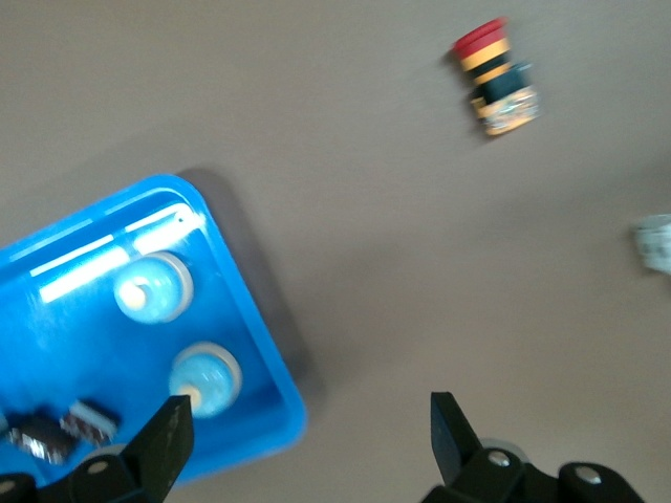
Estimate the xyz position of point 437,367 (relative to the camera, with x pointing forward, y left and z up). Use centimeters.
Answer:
(37.4, -9.2, -10.6)

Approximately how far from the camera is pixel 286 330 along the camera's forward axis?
37.8 centimetres

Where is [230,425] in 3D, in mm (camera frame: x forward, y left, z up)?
(397, 106, -170)

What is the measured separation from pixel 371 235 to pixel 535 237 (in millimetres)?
139

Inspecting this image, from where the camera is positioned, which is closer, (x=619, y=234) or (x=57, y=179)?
(x=619, y=234)

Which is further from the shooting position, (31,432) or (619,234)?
(31,432)

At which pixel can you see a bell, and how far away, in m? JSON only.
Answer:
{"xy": [206, 379], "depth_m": 0.355}

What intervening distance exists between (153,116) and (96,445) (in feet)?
1.077

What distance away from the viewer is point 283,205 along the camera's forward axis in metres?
0.356

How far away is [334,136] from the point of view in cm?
34.1

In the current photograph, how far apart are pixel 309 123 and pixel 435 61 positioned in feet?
0.370

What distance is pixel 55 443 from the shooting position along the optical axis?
394 millimetres

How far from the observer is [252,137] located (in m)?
0.347

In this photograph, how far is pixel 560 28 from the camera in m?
0.313

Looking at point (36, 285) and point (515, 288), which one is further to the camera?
point (36, 285)

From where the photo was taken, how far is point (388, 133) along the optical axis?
1.107 feet

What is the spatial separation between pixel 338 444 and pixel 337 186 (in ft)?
0.824

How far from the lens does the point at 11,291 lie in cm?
38.9
